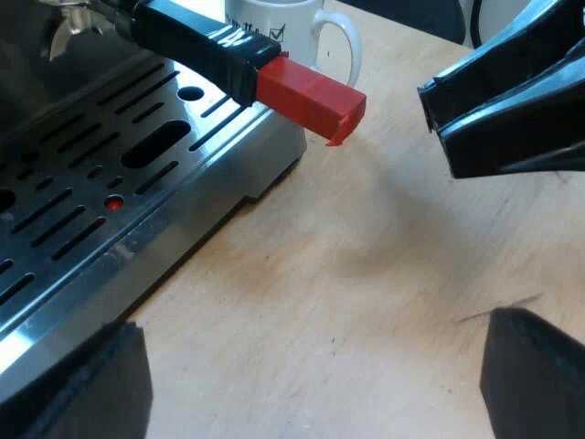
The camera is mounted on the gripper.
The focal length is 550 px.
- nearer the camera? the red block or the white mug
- the red block
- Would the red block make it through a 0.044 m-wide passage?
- yes
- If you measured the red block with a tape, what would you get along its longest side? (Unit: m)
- about 0.048 m
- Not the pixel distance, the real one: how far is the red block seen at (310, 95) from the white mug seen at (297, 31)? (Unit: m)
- about 0.231 m
